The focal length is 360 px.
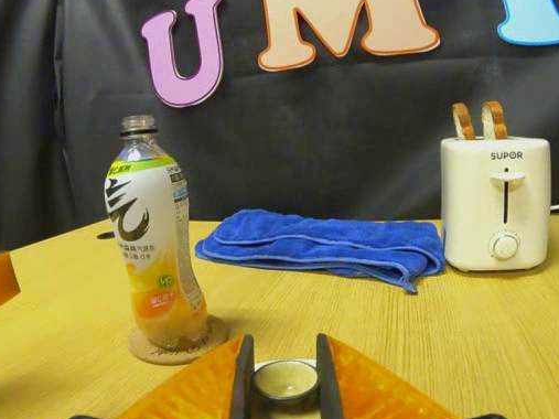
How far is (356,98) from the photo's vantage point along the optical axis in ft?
2.168

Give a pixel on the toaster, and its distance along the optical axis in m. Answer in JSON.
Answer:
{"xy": [494, 202], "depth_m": 0.326}

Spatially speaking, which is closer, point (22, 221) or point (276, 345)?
point (276, 345)

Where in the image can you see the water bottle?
(153,233)

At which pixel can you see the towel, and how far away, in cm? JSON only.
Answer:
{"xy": [321, 243], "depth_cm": 45.8}

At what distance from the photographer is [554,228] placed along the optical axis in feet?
1.463

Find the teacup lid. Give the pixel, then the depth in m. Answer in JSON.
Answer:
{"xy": [287, 382], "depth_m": 0.121}

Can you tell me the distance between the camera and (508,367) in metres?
0.192

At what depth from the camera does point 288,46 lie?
0.679 m

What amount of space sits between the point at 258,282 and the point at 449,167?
27.2 cm

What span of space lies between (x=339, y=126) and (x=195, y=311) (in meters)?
0.543

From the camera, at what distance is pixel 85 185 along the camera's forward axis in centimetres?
100.9

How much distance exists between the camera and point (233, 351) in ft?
0.442

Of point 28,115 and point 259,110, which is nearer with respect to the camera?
point 259,110

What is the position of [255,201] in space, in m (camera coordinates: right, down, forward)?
(-0.056, -0.021, 0.809)

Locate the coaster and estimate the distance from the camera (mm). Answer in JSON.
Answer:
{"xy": [179, 343], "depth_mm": 261}

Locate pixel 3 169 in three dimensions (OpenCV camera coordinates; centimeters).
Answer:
(-87.4, -12.6, 86.0)

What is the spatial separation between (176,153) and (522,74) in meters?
0.813

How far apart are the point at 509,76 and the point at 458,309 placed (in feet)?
1.692

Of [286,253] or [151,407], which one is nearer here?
[151,407]

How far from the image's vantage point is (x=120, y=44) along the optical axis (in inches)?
35.00

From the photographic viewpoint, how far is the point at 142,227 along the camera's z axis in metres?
0.229
